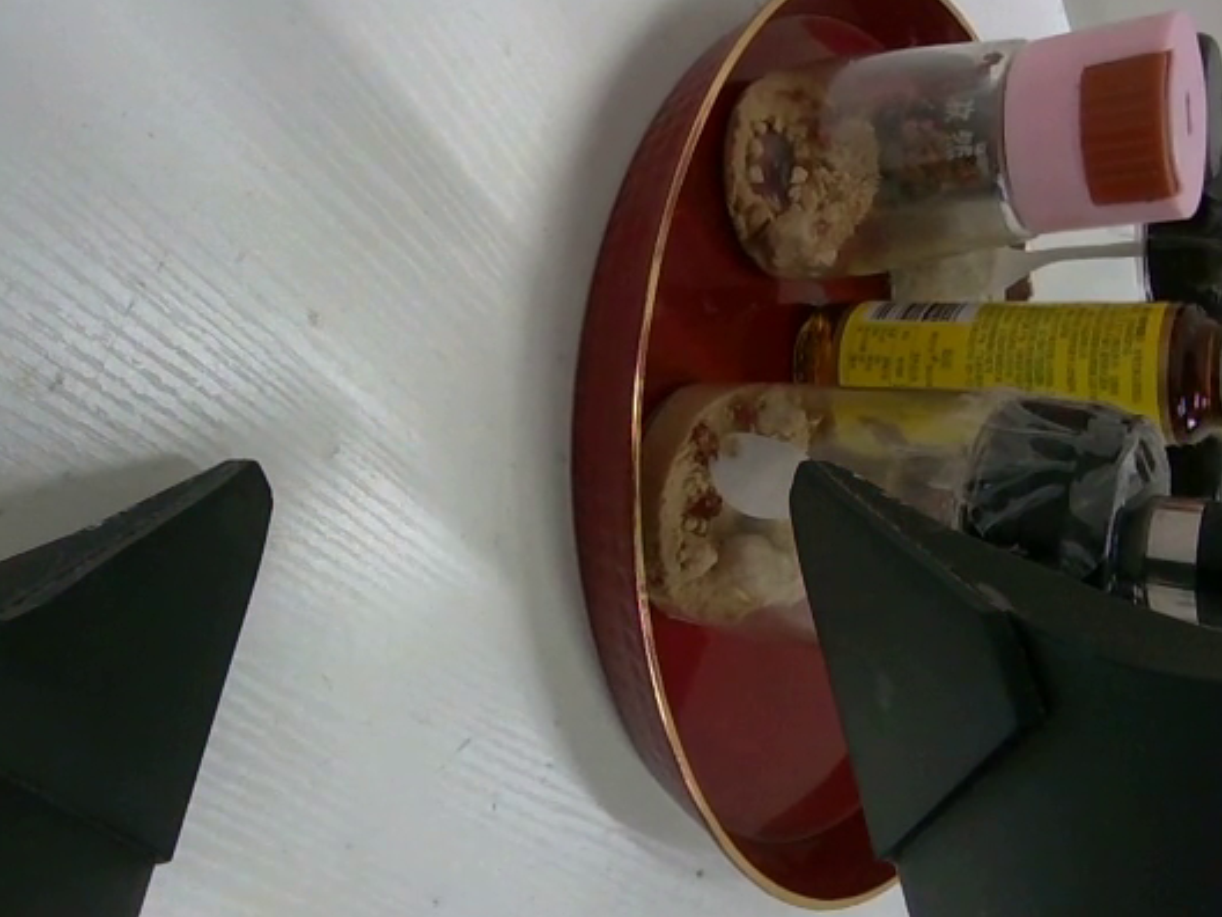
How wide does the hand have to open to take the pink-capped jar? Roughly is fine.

2 inches.

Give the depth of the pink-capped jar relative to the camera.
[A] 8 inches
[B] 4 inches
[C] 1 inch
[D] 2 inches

[A] 8 inches

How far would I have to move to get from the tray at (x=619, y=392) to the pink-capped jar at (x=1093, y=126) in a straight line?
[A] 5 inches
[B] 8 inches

[A] 5 inches

